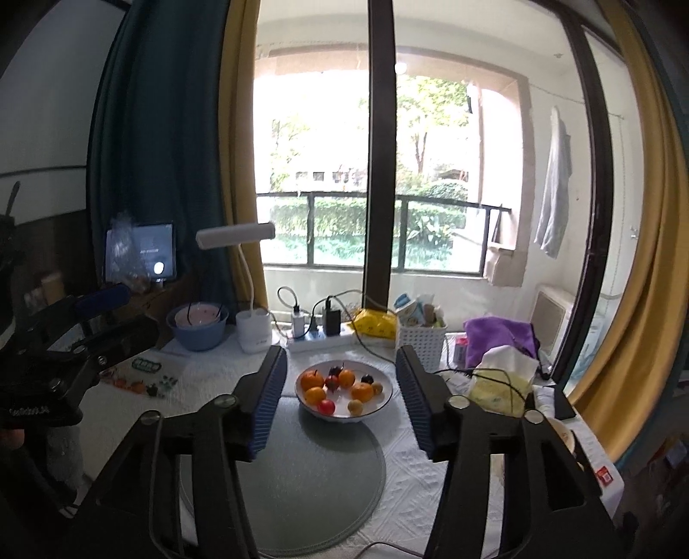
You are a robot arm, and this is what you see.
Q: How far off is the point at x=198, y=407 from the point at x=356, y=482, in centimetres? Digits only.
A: 31.2
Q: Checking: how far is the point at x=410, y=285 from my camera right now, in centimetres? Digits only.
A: 212.8
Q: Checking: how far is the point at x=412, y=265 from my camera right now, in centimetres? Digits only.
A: 221.5
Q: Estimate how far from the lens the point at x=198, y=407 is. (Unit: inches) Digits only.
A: 15.8
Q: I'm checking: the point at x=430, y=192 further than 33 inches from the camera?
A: Yes
